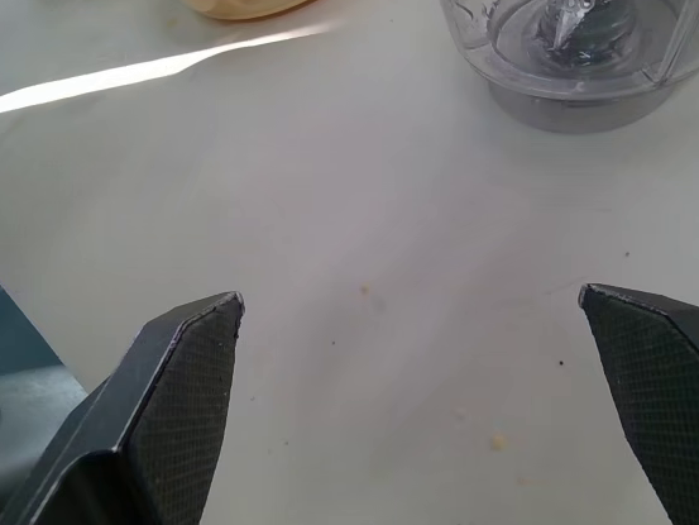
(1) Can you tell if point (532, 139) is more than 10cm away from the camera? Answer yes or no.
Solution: yes
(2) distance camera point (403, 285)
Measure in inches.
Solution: Relative to the camera, point (403, 285) sits at a depth of 6.5in.
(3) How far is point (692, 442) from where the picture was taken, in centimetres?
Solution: Looking through the camera, point (692, 442) is about 6.6cm away.
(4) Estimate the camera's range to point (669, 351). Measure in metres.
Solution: From the viewpoint of this photo, point (669, 351) is 0.071m away.
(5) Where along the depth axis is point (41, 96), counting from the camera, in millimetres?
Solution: The estimated depth of point (41, 96) from the camera is 294mm.
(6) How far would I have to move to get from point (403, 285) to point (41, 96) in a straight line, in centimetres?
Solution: The distance of point (403, 285) from point (41, 96) is about 25.7cm.
